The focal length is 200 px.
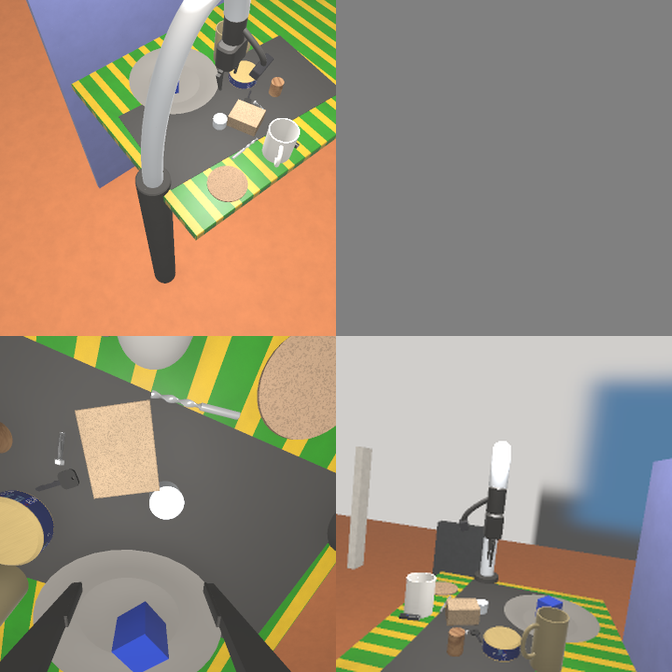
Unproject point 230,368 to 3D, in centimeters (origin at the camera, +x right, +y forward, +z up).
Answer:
(6.0, 21.0, 13.5)

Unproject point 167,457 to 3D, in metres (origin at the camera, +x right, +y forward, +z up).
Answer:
(-0.002, 0.229, 0.052)

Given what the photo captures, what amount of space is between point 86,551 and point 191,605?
6.44 inches

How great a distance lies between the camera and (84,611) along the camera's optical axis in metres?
0.282

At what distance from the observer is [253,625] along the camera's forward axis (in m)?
0.322

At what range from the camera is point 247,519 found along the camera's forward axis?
26.3 centimetres

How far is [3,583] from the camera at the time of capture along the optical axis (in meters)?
0.227

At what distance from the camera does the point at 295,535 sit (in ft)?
0.908

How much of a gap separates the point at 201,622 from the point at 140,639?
96 mm

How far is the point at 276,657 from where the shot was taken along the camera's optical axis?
2.83 inches

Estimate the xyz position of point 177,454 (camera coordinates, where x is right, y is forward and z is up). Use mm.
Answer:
(9, 229, 56)

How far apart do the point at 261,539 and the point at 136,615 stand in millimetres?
193

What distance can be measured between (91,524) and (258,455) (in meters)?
0.214

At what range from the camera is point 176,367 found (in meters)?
0.204

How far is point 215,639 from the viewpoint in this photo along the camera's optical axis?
29.4 centimetres

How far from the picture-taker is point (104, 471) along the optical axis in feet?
0.611

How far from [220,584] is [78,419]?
0.883ft
